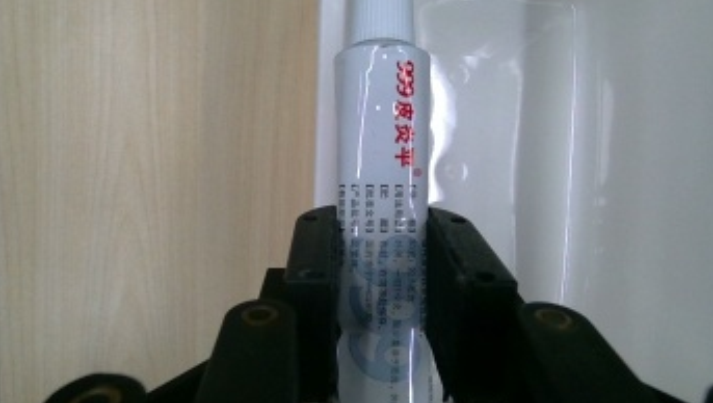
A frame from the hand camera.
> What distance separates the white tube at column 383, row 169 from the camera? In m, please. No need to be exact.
Looks like 0.10 m.
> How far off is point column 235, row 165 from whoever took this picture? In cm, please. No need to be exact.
Around 26 cm.
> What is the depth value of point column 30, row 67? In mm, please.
I'd say 234 mm.
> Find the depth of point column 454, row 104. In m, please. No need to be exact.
About 0.28 m.
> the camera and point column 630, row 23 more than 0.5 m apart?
Nope.
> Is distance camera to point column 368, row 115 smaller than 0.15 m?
Yep.
